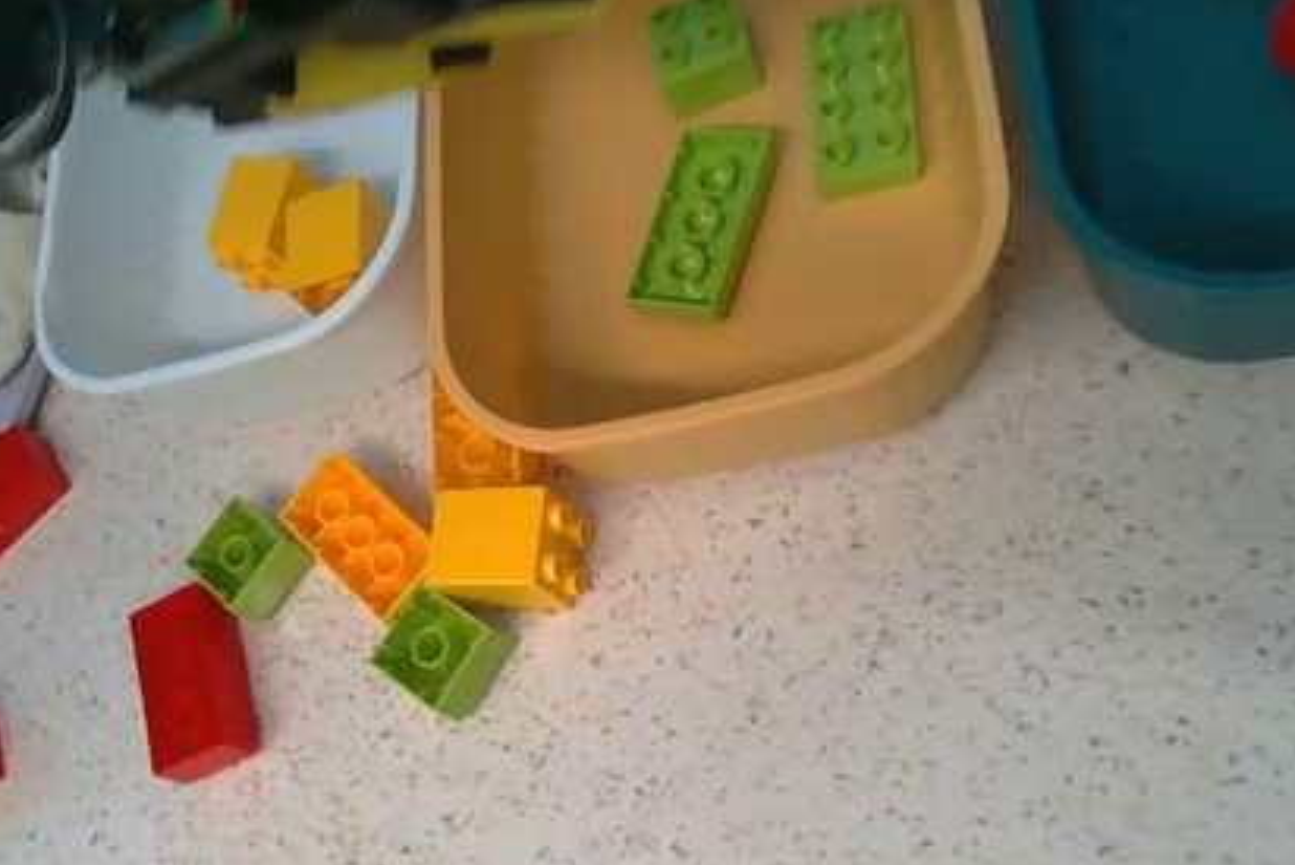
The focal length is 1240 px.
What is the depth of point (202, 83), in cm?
23.2
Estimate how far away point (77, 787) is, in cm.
47.0
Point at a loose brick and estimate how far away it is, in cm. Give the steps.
Pixel: (359, 530)
Opposite edges: (328, 567), (395, 501)
Span in the image = √((395 − 328)² + (567 − 501)²) = 94 px
Actual span ≈ 3.2 cm
Distance = focal length × actual span ÷ span in the image = 1240 × 3.2 ÷ 94 = 42.2 cm
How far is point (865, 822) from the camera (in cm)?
34.0
